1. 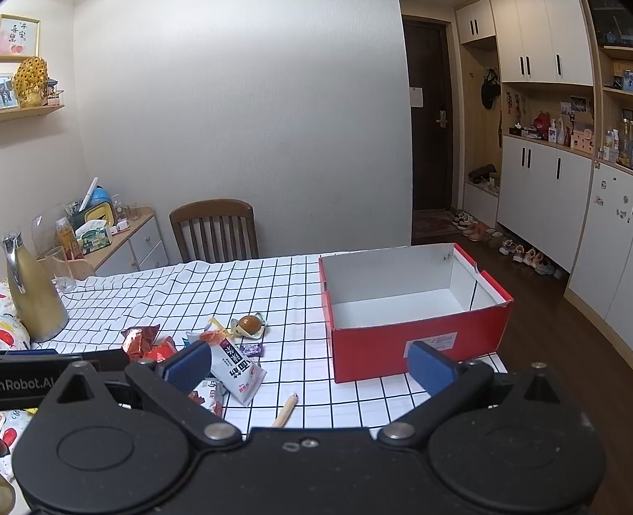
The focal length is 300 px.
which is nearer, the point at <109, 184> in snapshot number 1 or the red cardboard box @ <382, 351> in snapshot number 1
the red cardboard box @ <382, 351> in snapshot number 1
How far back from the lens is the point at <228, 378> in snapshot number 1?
roughly 39.1 cm
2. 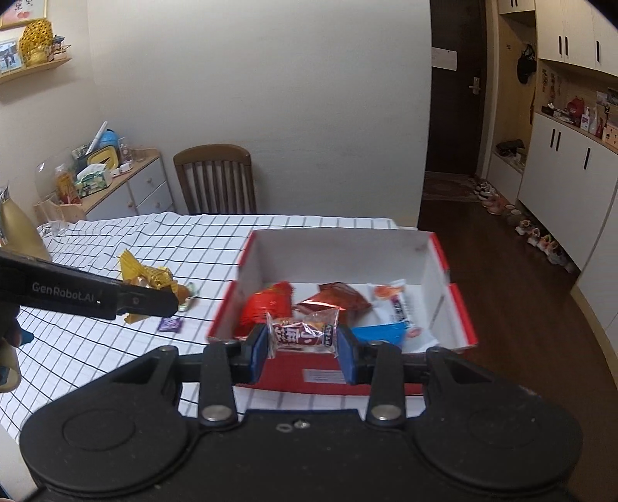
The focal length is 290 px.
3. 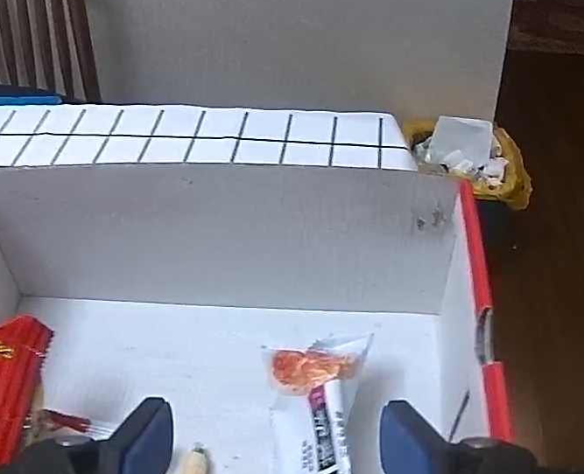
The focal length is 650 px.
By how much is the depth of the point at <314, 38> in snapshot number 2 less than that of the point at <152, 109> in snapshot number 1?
23.9 cm
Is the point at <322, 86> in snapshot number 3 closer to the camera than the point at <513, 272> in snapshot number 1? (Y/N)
Y
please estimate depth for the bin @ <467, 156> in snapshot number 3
roughly 117.9 cm
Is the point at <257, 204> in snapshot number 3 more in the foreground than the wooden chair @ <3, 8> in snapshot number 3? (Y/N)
Y
